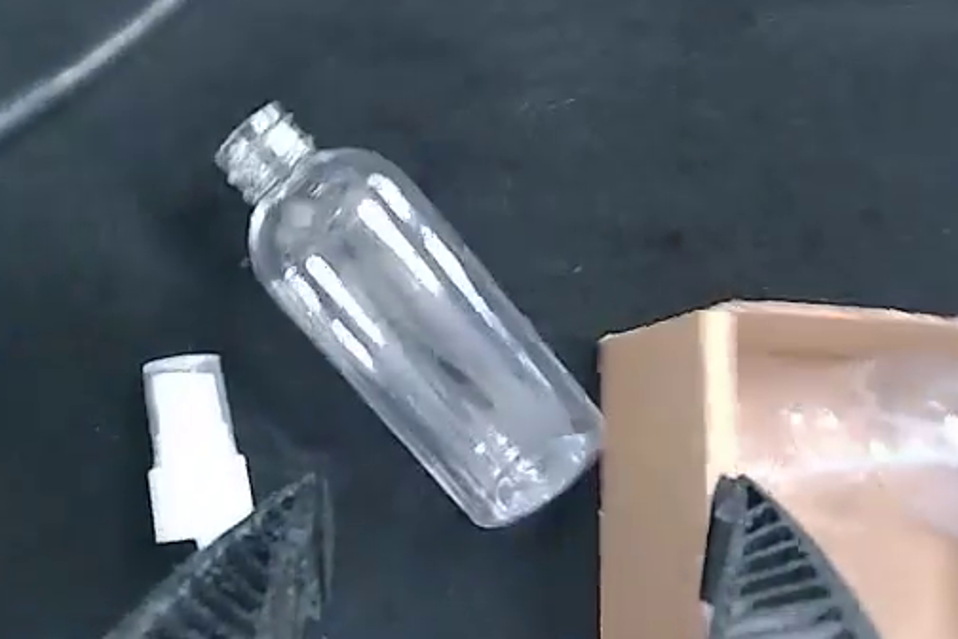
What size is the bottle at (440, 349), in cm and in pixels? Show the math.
True size ≈ 11.4 cm
Edge pixels: (242, 126), (564, 489)
Apparent size = √((564 − 242)² + (489 − 126)²) = 485 px
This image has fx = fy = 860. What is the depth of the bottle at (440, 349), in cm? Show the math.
Depth = focal length × true size ÷ apparent size = 860 × 11.4 ÷ 485 = 20.2 cm
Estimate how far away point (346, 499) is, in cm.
22.7
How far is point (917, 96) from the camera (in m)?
0.315
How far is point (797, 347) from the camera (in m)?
0.256
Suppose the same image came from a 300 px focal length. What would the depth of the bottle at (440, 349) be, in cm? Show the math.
Depth = focal length × true size ÷ apparent size = 300 × 11.4 ÷ 485 = 7.1 cm
